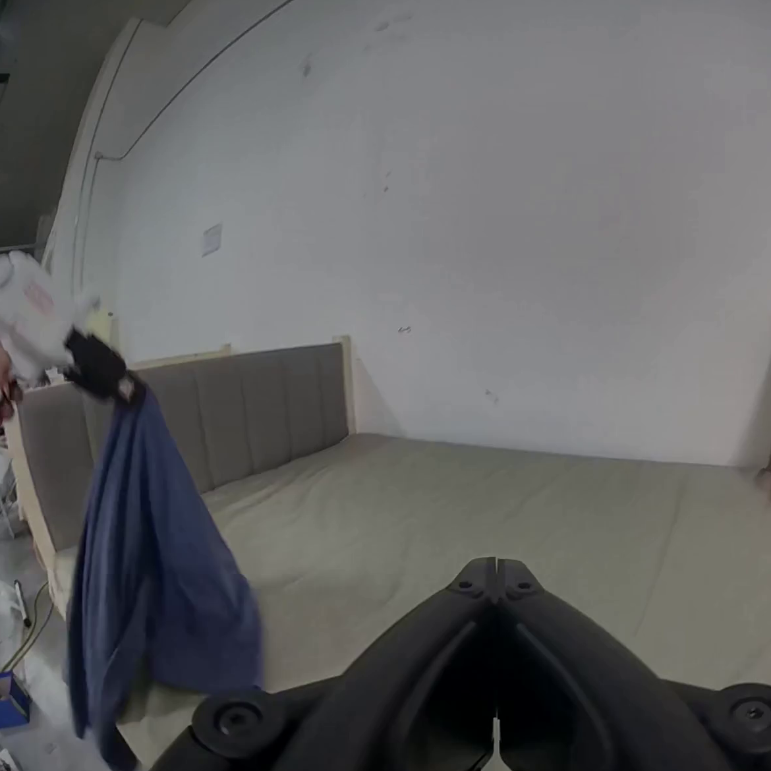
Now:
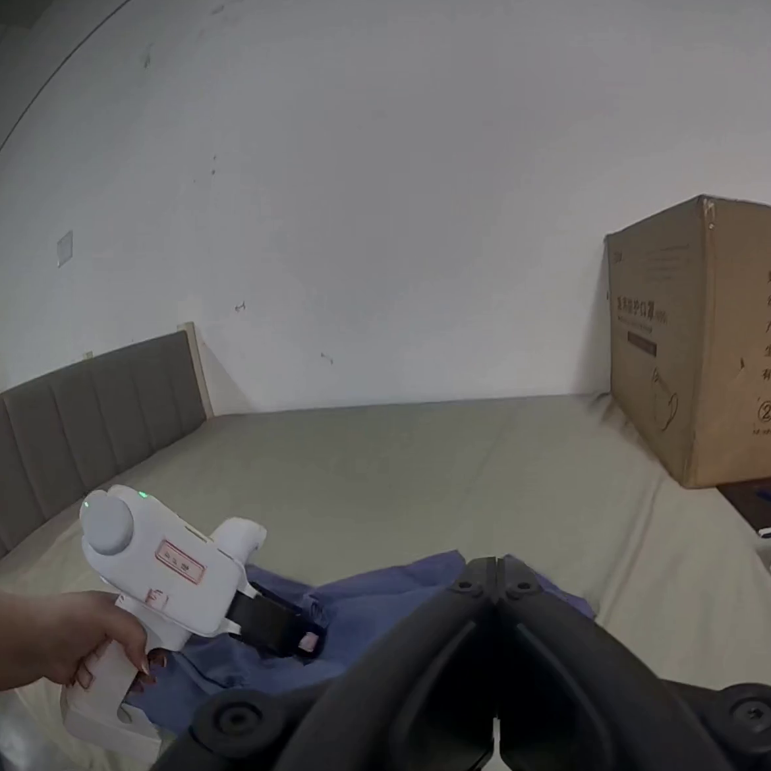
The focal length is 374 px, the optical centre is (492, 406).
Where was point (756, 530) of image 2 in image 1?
out of view
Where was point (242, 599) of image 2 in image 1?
hidden
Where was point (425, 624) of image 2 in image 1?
on the gripper
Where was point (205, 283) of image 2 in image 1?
[366, 299]
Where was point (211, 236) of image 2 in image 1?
[377, 254]
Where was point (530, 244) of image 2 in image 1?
[711, 308]
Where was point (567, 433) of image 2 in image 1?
[740, 509]
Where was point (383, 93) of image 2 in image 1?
[568, 135]
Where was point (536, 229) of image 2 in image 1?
[719, 294]
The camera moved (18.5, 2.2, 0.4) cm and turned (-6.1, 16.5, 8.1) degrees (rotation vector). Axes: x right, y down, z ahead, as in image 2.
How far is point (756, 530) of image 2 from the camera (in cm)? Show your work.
Match in image 1: out of view, so can't triangulate
Depth by eye ~ 45.6 cm
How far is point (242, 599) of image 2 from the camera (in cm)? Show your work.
Match in image 1: hidden, so can't triangulate
Depth by eye ~ 21.9 cm
